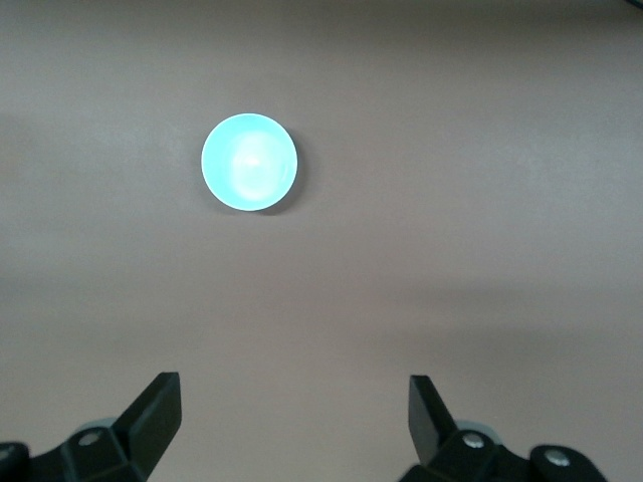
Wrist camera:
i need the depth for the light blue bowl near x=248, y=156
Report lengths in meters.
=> Looks like 0.519 m.
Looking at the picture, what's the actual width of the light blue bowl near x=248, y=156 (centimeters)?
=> Best guess: 11.9 cm.
